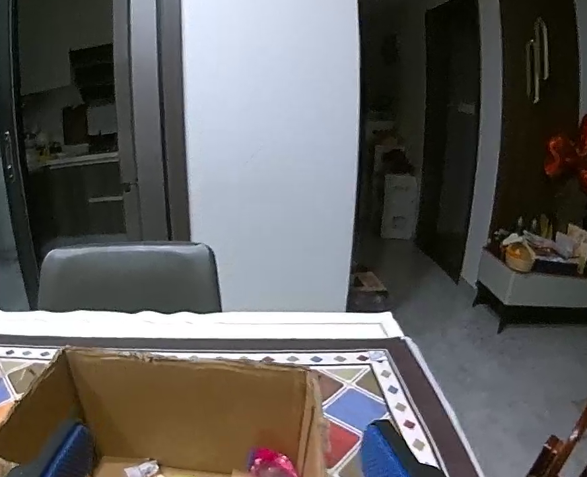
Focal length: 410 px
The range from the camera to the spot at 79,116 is 335.6 cm.
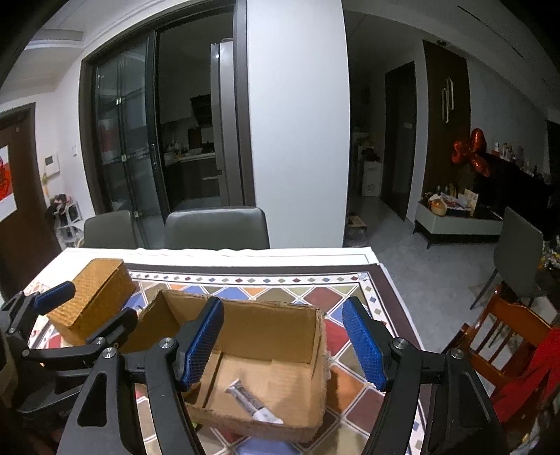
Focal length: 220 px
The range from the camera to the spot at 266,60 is 92.4 cm.
